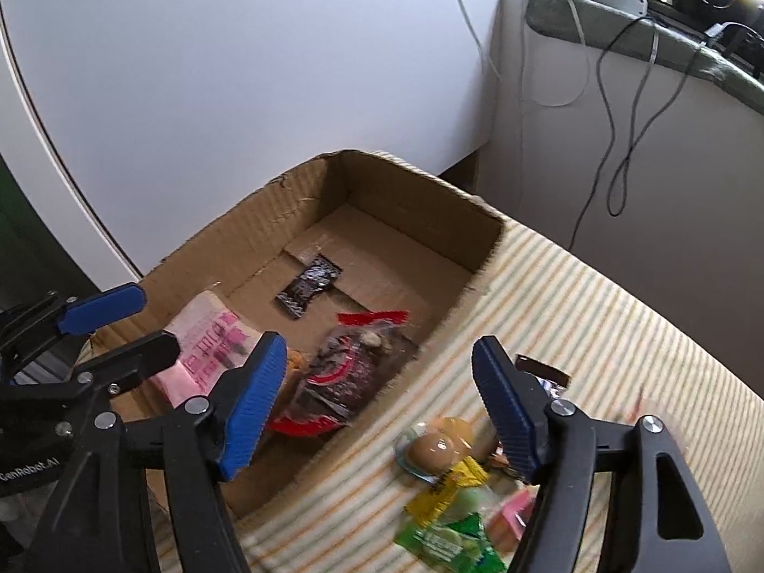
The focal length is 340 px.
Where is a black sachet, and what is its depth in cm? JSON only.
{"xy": [312, 282], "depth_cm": 24.8}
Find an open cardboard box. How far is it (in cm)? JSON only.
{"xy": [418, 180], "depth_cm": 24.8}
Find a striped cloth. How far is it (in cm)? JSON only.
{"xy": [619, 322], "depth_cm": 20.7}
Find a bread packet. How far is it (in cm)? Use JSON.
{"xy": [206, 339], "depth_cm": 18.8}
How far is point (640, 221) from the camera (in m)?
0.438
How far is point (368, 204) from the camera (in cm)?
30.4
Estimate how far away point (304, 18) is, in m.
0.261
